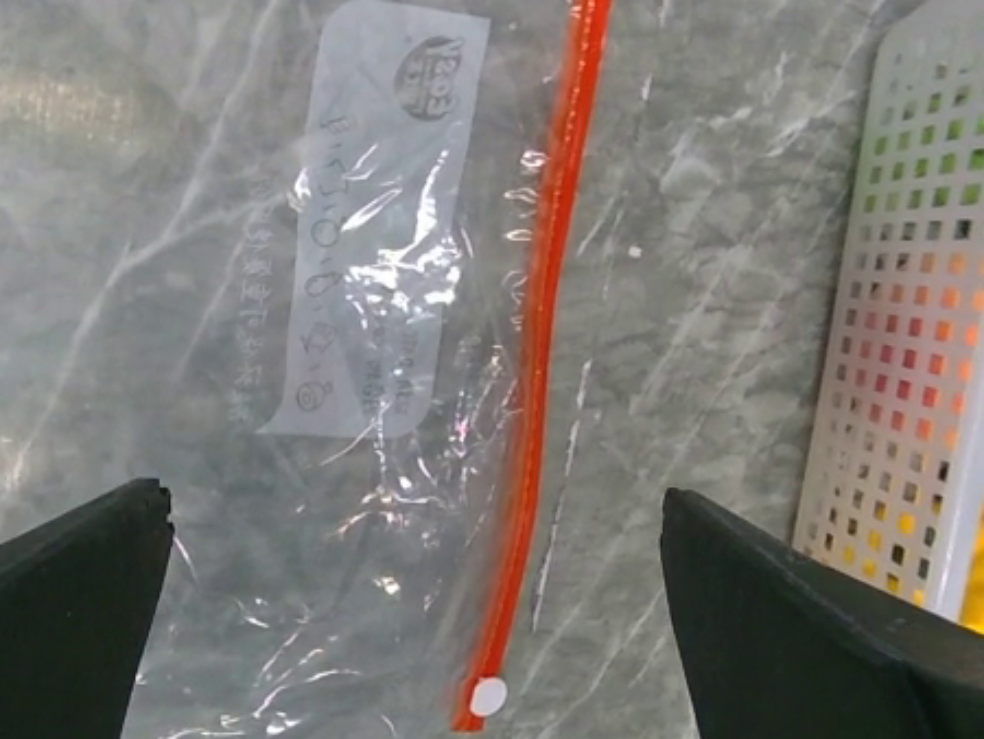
Query: Teleop here — fingers closer to the bag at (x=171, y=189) or the white basket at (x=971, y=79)? Reply in plain English.
Result: Nearer: the bag
Query: gripper has to go left to reach the orange-red zipper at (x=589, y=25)?
Result: No.
Query: Tell me how much farther the gripper must advance to line up with the orange-red zipper. (Unit: centimeters) Reply in plain English.
Result: 19.4 cm along the approach axis.
